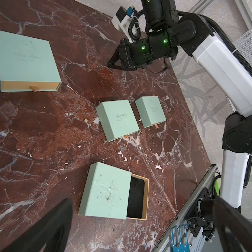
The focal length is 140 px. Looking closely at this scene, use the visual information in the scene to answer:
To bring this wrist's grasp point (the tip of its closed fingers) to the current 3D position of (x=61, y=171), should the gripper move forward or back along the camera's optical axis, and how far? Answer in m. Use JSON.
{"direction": "forward", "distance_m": 0.197}

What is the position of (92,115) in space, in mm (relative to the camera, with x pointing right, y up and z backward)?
(-82, 24, -370)

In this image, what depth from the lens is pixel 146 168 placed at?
42.5 cm

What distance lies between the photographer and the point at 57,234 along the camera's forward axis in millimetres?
87

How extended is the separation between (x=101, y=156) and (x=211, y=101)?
65.0cm

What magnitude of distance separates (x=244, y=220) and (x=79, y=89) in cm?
37.7

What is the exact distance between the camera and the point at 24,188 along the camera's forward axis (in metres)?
0.253

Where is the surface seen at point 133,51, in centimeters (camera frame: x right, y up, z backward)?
(2.2, 18.5, -37.2)

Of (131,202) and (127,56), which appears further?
(127,56)

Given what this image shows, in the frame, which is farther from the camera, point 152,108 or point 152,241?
point 152,108

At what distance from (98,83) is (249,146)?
0.412m

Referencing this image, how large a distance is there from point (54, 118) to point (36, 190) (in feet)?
0.427

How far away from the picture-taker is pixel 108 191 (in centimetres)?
29.5

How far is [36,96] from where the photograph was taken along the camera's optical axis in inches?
12.16

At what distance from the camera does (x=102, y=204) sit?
0.280 metres

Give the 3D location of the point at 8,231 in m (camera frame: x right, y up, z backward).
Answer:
(-0.169, -0.143, -0.228)

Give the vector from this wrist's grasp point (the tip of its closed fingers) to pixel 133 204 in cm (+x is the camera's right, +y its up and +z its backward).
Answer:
(0.8, -12.3, -24.1)

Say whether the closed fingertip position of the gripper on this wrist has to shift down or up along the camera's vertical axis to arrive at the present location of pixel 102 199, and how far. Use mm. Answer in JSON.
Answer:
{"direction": "down", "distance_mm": 84}

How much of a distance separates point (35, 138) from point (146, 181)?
0.265 metres

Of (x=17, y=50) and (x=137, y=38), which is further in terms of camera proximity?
(x=137, y=38)

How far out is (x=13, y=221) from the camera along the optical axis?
23.4 centimetres

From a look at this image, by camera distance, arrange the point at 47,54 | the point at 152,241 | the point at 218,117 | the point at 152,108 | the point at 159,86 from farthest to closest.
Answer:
the point at 218,117 → the point at 159,86 → the point at 152,108 → the point at 152,241 → the point at 47,54

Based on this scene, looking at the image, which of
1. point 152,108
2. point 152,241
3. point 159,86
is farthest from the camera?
point 159,86

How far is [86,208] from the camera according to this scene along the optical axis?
264 millimetres

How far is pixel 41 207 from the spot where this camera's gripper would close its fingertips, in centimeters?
23.6

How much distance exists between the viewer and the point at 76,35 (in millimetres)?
422

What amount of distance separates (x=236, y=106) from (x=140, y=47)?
266 mm
